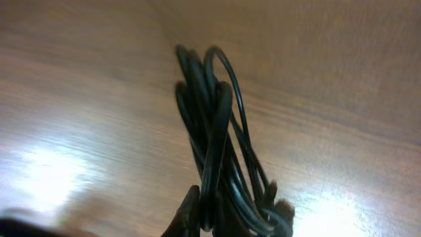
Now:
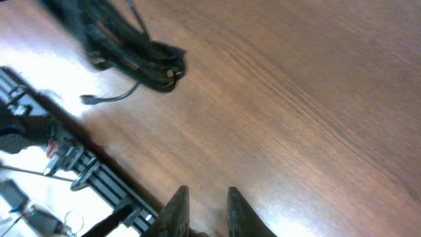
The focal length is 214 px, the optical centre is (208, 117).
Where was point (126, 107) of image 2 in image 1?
[96, 195]
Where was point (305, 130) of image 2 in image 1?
[313, 140]
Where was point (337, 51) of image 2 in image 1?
[313, 25]
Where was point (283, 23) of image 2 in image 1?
[231, 18]
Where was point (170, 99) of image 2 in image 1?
[139, 167]
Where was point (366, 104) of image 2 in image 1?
[377, 79]
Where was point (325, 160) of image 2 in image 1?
[352, 167]
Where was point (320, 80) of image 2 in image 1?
[307, 72]
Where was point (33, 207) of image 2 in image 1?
out of view
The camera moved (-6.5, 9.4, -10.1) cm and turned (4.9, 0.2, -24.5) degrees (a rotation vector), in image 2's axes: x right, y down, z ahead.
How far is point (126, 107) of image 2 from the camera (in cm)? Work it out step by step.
In image 1: (96, 195)
Lens distortion: small
With the camera's turn undone = (96, 195) rotated by (-4.9, -0.2, 24.5) degrees = (65, 160)
Parallax in x = 65 - 126 = -61 px
Pixels from centre = 65 - 208 = -143 px
Depth = (focal length × move right - pixels from centre × move ahead) / parallax = (214 × (-6.5) - (-143) × (-10.1)) / (-61) = (-1391 - 1444.3) / (-61) = -2835.3 / (-61) = 46.5 cm
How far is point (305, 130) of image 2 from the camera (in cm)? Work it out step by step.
In image 1: (313, 140)
Lens distortion: small
With the camera's turn undone = (313, 140) rotated by (-4.9, -0.2, 24.5) degrees = (291, 201)
Parallax in y = 201 - 130 = 71 px
Pixels from centre = 201 - 117 = 84 px
Depth = (focal length × move down - pixels from centre × move ahead) / parallax = (214 × 9.4 - 84 × (-10.1)) / 71 = (2011.6 - (-848.4)) / 71 = 2860 / 71 = 40.3 cm
